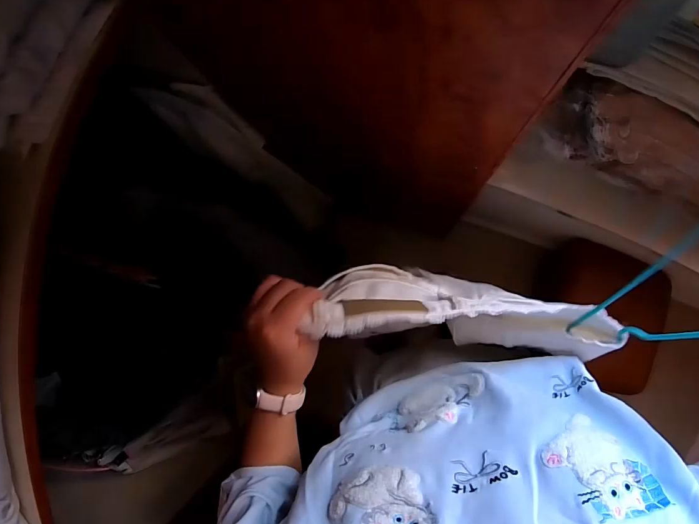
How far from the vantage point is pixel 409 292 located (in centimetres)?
39.2

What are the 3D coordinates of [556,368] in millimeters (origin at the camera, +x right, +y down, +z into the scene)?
(201, 103, 324)

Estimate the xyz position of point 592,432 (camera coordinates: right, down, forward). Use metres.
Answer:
(0.172, 0.122, 0.215)

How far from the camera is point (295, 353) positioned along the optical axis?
322mm

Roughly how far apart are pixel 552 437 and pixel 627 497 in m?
0.073

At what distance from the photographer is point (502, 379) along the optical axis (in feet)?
1.041

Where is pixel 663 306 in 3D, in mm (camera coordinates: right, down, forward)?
(958, 113, 881)

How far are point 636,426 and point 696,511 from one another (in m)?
0.096

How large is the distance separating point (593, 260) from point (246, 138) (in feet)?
3.254

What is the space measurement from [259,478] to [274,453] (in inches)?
1.57

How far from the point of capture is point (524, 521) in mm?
171

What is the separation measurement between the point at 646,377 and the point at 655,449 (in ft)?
3.272

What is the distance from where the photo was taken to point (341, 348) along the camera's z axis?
24.08 inches

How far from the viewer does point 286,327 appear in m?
0.314

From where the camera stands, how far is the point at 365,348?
60.1cm

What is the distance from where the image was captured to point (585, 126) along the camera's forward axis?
529mm

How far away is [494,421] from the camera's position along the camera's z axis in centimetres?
26.3

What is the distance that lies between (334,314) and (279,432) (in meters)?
0.134
